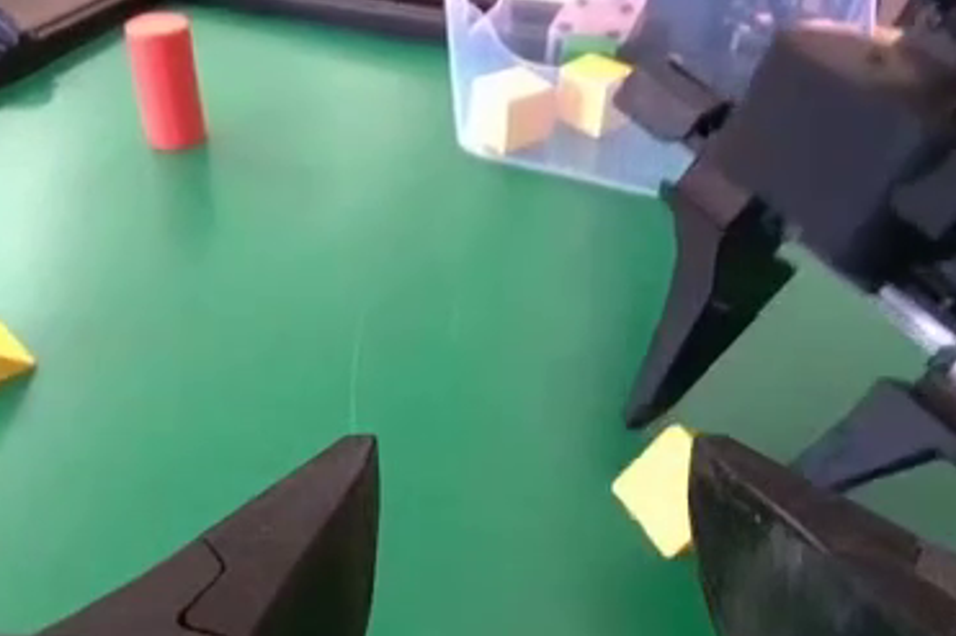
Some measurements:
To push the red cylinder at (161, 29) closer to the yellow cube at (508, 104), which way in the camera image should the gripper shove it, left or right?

right

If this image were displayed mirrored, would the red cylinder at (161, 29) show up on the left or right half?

right

